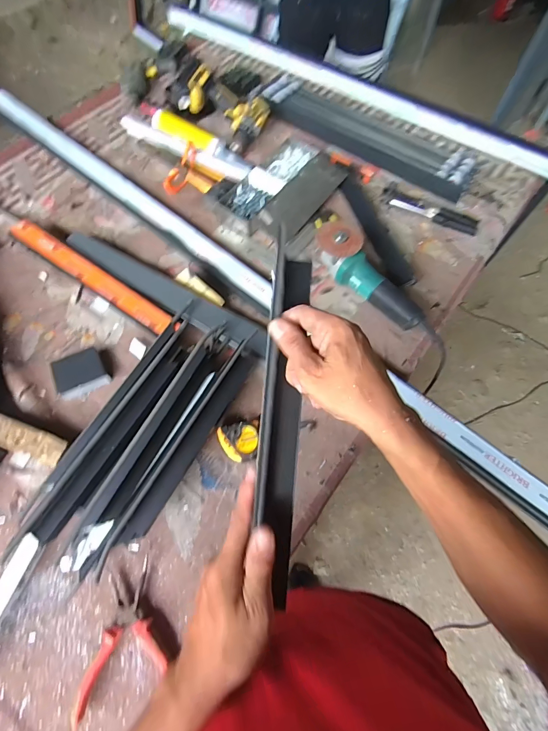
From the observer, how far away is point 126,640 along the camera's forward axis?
526 millimetres

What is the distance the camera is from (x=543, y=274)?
159.0 cm

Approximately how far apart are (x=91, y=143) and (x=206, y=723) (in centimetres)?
115.0

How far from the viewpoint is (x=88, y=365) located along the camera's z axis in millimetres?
686

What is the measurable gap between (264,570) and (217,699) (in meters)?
0.090

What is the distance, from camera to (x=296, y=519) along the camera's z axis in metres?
0.618

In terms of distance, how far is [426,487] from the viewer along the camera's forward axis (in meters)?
0.295

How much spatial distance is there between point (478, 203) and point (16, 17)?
256.2 centimetres

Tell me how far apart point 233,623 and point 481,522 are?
0.209m

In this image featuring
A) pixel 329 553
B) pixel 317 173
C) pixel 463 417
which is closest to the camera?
pixel 317 173

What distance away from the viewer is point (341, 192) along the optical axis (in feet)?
2.941

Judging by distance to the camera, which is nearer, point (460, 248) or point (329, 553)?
point (460, 248)

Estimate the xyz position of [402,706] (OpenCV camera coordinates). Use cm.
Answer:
(8.6, 22.8, 24.6)

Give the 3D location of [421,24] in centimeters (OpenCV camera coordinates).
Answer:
(72.5, -167.8, 181.1)

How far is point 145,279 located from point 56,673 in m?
0.661

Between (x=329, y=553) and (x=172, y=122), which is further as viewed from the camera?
(x=329, y=553)

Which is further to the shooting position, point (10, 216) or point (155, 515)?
point (10, 216)

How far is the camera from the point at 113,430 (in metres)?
0.607

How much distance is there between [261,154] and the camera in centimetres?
94.5

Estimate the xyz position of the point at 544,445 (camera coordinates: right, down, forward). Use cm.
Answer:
(96.1, 28.5, 130.6)

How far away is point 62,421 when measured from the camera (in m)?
0.669

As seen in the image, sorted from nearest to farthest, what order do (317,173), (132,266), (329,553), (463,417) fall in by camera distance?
1. (132,266)
2. (317,173)
3. (329,553)
4. (463,417)

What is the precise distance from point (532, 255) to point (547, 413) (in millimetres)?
700
